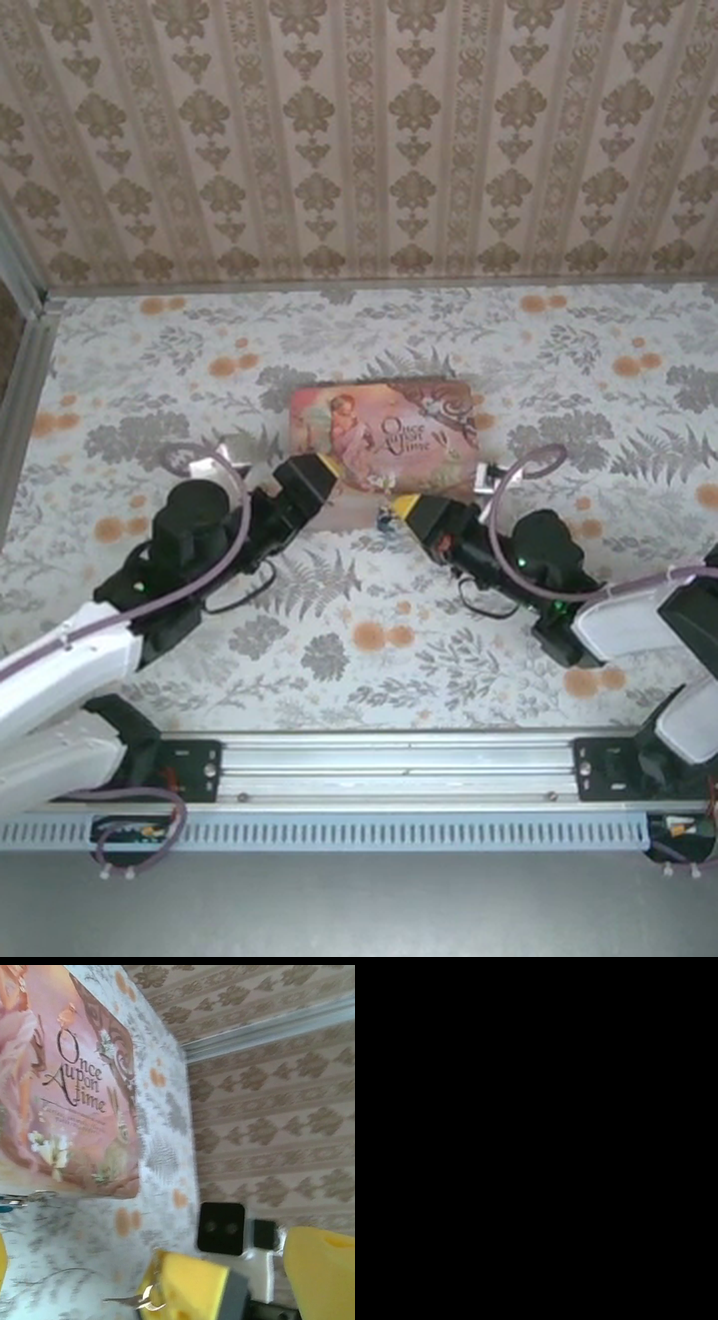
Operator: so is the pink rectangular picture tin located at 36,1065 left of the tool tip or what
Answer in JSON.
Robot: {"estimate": true}
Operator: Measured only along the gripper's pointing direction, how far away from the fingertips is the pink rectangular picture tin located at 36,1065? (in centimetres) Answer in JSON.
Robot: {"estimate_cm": 13.7}
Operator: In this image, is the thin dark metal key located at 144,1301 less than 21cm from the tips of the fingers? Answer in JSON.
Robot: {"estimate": true}
